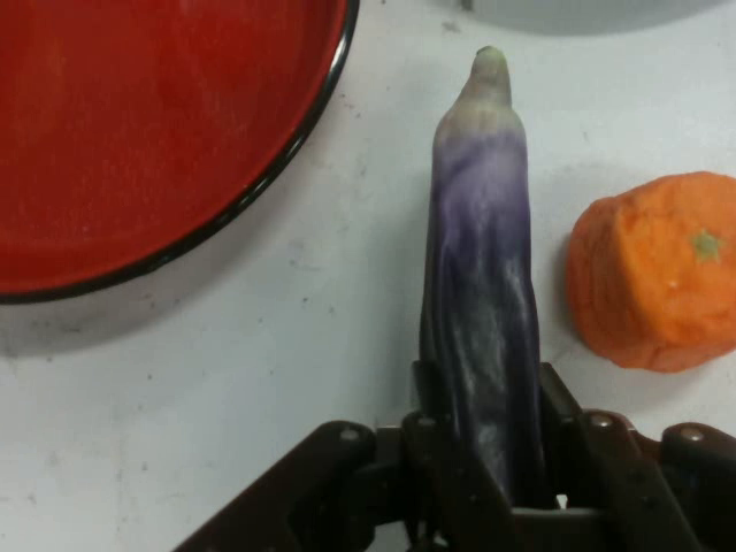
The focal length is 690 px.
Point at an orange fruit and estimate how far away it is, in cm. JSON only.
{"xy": [654, 269], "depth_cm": 19.9}
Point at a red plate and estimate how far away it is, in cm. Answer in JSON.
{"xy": [139, 127], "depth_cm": 28.1}
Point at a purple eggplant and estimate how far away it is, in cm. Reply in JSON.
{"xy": [483, 286], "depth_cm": 16.8}
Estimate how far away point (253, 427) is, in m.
0.26
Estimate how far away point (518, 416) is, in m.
0.16
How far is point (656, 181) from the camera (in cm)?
20.9
